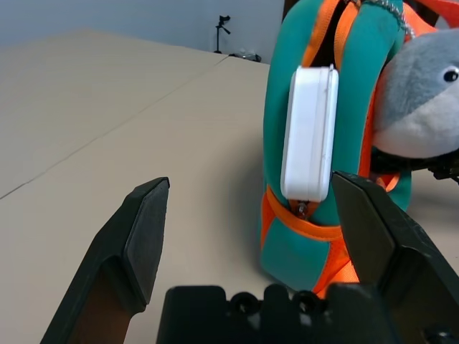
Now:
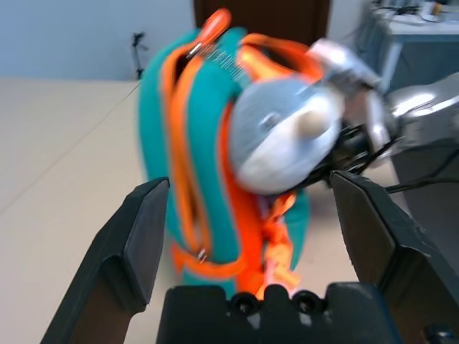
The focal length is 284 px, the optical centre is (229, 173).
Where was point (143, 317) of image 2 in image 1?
[210, 256]
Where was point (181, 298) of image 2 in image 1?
on the gripper
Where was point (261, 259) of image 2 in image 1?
hidden
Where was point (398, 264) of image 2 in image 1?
on the gripper
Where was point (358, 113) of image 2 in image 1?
out of view
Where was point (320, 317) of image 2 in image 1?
on the gripper
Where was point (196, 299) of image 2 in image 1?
on the gripper
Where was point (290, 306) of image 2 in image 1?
on the gripper
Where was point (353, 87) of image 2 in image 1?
out of view
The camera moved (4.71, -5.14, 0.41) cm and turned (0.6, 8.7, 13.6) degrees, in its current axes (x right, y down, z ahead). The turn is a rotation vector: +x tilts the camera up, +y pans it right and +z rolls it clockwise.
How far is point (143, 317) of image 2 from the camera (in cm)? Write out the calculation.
Same point in image 1: (210, 256)
Lens distortion: small
With the camera's turn undone = (210, 256) rotated by (-0.6, -8.7, -13.6) degrees = (187, 268)
Shift in y = 268 - 317 = -49 px
Pixels from centre = 268 - 173 = 95 px
Depth = (focal length · move down - pixels from centre · move ahead) / shift = (284 · (-5.14) - 95 · 0.41) / (-49) = (-1459.76 - 38.95) / (-49) = -1498.71 / (-49) = 30.6 cm
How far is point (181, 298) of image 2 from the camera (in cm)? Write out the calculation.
Same point in image 1: it moves with the camera, so can't triangulate
Depth by eye ≈ 6.4 cm
